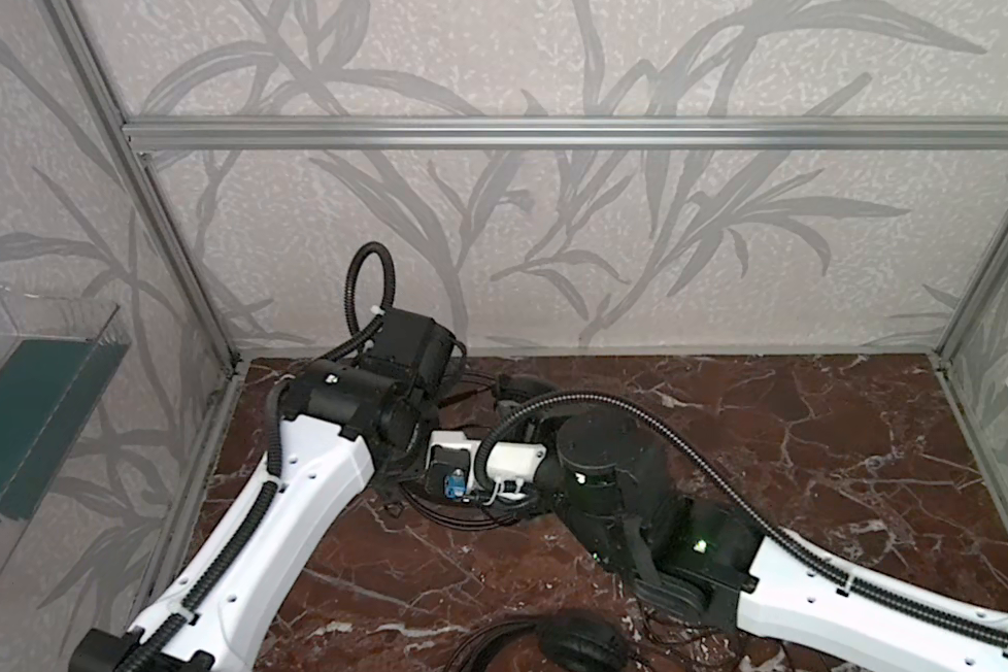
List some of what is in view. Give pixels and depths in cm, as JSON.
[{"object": "green mat in bin", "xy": [37, 403], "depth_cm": 67.8}, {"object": "aluminium frame crossbar", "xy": [146, 137], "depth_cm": 95.6}]
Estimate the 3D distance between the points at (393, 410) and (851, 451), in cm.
78.3
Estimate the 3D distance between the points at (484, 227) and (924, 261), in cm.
66.8
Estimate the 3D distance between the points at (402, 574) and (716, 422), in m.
0.52
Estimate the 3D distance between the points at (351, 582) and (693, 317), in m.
0.67
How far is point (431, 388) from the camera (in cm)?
64.8
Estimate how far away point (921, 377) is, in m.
1.22
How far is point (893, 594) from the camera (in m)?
0.47
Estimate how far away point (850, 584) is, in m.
0.48
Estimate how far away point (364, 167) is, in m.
1.02
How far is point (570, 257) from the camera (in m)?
1.14
